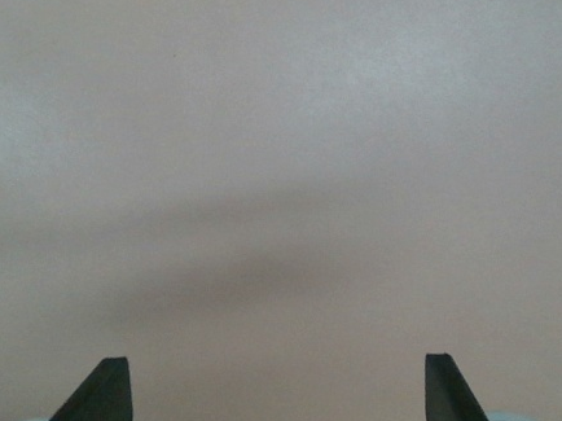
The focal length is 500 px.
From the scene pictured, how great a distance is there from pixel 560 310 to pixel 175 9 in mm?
597

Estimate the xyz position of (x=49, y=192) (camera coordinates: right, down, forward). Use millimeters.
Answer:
(-286, -23, 637)

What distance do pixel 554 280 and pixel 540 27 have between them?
0.306m

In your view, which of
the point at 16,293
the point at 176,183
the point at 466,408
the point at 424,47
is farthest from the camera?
the point at 16,293

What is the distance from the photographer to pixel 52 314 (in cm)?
66.5

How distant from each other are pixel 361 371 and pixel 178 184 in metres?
0.332

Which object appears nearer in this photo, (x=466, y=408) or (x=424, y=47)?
(x=466, y=408)

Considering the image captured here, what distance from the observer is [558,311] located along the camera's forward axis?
61.2 cm

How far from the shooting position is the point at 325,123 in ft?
1.954

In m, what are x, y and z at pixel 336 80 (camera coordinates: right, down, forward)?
(0.066, -0.154, 0.585)

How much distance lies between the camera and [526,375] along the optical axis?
631mm

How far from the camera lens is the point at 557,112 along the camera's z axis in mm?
567

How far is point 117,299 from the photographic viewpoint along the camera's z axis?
2.151ft

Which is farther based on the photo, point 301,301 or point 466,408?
point 301,301

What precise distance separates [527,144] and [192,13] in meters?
0.428

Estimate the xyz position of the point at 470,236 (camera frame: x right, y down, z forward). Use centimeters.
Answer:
(23.3, 3.2, 60.4)

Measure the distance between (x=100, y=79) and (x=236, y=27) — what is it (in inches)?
6.93

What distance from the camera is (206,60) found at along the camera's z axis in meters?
0.592

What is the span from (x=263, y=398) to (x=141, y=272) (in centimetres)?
22.6

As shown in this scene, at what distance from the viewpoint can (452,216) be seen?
602mm

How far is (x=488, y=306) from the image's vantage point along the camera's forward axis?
0.619 m

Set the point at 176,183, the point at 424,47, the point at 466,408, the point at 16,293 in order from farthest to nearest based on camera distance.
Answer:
the point at 16,293 > the point at 176,183 > the point at 424,47 > the point at 466,408

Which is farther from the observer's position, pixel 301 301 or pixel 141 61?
pixel 301 301
